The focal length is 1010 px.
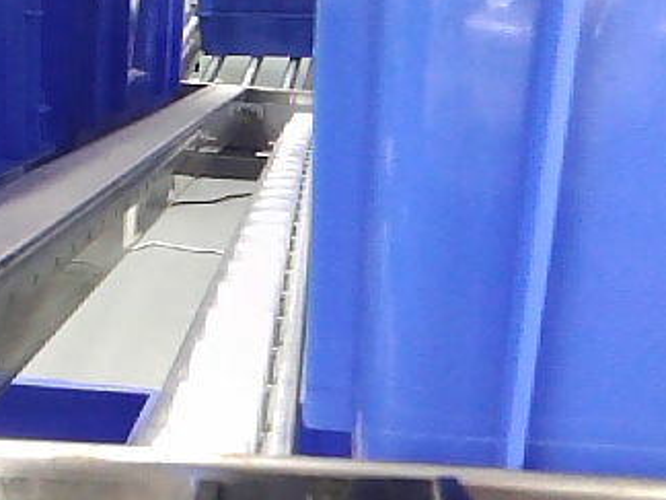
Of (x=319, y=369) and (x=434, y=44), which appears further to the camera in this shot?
(x=319, y=369)

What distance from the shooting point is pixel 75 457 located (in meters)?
0.195

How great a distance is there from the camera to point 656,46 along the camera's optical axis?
0.584 ft

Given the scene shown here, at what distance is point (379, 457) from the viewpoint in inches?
8.17

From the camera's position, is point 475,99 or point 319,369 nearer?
point 475,99

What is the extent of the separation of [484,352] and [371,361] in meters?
0.022

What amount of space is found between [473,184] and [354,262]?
0.034 meters

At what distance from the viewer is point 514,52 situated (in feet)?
0.582

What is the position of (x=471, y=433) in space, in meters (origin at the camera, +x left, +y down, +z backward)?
(-0.028, 0.036, -0.202)

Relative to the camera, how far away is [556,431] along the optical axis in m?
0.202

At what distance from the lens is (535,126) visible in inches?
7.06

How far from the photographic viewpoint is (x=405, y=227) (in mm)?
190

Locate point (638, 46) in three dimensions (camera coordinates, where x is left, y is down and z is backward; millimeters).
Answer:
(-53, -35, -178)

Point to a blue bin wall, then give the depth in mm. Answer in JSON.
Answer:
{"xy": [650, 120], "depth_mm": 182}

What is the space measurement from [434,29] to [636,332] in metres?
0.070

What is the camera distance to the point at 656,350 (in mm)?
196

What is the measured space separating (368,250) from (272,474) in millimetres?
46
